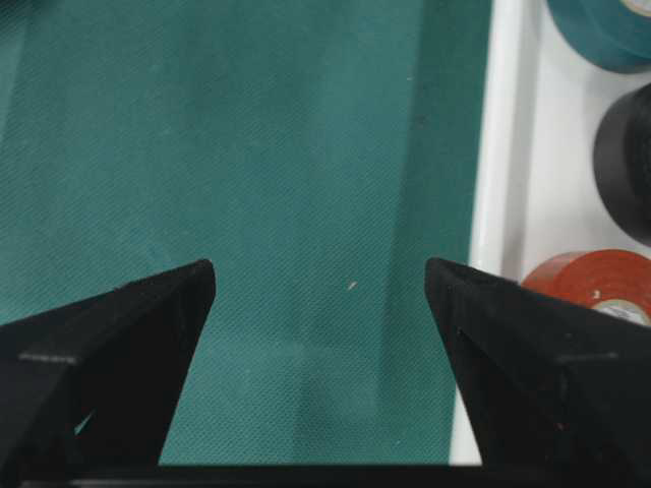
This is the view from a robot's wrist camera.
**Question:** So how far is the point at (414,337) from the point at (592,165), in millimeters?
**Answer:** about 104 mm

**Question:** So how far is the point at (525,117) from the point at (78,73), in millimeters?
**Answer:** about 169 mm

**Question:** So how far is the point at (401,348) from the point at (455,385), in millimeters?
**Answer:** about 26 mm

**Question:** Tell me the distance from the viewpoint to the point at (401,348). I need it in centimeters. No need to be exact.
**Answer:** about 25 cm

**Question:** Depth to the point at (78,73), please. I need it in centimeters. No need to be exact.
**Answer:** about 23 cm

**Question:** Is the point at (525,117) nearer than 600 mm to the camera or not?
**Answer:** yes

